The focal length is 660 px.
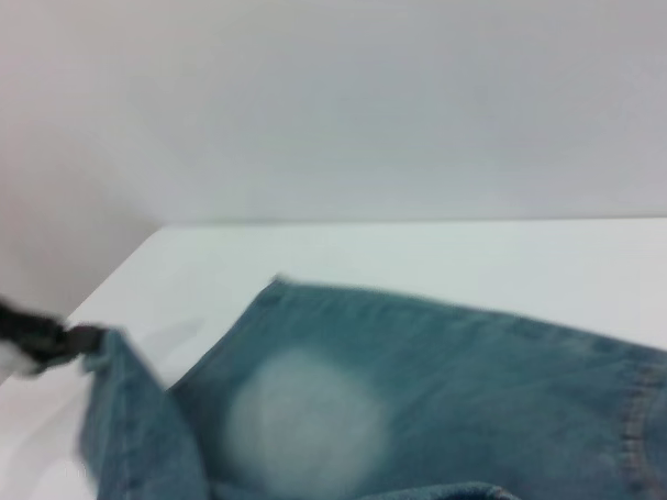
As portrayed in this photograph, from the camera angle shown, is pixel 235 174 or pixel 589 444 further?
pixel 235 174

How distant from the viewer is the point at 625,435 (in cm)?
33.0

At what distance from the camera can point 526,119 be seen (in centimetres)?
44.4

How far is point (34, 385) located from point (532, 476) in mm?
636

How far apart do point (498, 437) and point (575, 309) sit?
0.327 ft

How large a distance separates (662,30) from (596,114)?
7.1 centimetres

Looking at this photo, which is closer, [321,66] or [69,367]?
[321,66]

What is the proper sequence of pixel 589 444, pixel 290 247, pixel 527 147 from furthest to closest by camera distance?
pixel 290 247 → pixel 527 147 → pixel 589 444

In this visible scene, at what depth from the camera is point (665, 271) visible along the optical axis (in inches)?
15.68

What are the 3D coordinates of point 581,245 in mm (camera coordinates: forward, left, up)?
(456, -170, 3)

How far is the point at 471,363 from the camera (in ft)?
1.390

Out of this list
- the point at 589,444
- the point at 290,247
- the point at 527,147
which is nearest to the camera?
the point at 589,444

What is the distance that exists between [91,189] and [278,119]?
458 mm

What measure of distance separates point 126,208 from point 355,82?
56.3 cm

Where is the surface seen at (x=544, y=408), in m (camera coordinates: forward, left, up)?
(0.368, -0.116, -0.087)

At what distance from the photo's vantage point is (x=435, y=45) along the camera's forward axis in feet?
1.449

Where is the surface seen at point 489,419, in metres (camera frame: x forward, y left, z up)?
(0.382, -0.090, -0.097)

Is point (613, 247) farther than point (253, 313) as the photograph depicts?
No

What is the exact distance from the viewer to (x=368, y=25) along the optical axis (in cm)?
46.2

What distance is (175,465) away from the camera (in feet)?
1.526

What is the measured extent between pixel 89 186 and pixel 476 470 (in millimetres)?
764

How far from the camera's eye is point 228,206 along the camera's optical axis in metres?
0.806

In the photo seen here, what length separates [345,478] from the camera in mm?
411
